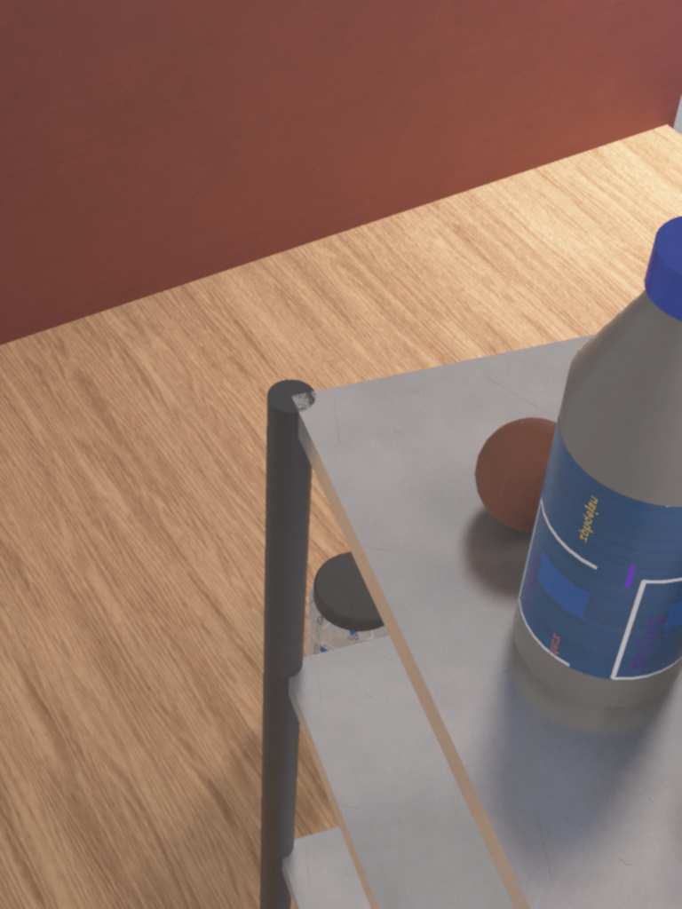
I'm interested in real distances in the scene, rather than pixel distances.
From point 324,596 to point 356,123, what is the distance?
0.591m

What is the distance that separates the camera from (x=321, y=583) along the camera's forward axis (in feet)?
3.341

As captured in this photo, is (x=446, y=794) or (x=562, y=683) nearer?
(x=562, y=683)

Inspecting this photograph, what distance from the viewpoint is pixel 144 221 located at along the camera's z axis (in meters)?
1.342

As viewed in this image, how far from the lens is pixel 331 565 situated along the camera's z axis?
1031mm

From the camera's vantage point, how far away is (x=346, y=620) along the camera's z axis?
3.276 ft

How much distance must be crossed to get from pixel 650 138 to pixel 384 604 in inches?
51.37

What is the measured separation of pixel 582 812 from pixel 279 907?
1.471ft

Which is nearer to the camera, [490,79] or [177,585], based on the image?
[177,585]

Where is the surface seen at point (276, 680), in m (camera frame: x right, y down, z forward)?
(-0.030, 0.106, 0.657)

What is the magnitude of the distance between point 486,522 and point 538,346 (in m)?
0.100

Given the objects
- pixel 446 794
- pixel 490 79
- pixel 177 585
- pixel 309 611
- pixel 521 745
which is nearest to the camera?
pixel 521 745

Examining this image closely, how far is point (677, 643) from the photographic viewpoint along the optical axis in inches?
16.83

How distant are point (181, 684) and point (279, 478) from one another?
0.560 metres

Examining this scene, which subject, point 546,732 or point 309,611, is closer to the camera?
point 546,732

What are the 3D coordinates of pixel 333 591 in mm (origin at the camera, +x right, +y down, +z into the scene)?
(-5, 100, 1014)

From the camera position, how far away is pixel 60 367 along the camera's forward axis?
52.28 inches

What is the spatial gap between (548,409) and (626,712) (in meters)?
0.138

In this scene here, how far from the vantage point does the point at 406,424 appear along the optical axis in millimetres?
529

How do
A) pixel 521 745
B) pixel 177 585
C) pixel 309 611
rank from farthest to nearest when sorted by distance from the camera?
1. pixel 177 585
2. pixel 309 611
3. pixel 521 745

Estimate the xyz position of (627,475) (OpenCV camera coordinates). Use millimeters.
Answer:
(76, 6, 373)

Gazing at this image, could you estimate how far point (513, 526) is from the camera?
48.2cm

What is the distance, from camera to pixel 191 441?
1267 mm
